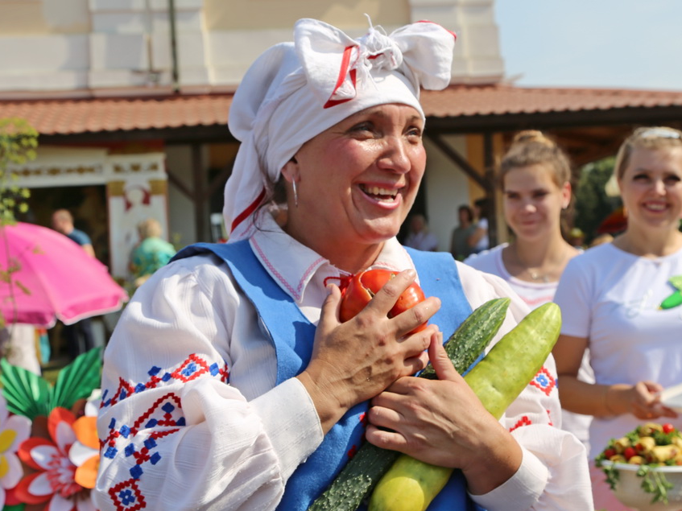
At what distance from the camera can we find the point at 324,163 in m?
1.76

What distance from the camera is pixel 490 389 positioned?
1.64 m

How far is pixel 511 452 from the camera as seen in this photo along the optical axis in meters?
1.60

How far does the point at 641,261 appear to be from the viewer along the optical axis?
322 centimetres

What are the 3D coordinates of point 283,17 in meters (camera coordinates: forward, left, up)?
(13.94, 0.89, 3.66)

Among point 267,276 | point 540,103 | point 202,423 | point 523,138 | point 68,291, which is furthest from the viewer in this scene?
point 540,103

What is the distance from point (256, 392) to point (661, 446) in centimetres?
167

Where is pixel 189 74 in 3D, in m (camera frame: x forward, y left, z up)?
(13.70, 2.29, 2.74)

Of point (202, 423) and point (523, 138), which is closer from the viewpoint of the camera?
point (202, 423)

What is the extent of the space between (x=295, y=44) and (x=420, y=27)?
266 millimetres

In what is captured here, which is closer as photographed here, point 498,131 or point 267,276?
point 267,276

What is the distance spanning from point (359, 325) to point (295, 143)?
42cm

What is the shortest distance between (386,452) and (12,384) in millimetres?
1586

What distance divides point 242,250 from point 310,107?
0.31 m

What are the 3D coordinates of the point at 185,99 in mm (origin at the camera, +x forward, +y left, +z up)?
(13593, 2329, 2341)

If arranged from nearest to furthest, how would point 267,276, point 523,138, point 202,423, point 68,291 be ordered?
point 202,423 → point 267,276 → point 523,138 → point 68,291

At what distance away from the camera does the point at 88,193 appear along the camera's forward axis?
13140 mm

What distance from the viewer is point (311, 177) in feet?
5.87

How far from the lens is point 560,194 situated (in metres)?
3.81

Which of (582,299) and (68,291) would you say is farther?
(68,291)

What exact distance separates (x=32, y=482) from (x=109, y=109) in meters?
11.0

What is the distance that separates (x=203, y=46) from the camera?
13.6 m

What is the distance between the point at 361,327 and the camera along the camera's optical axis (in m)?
1.56
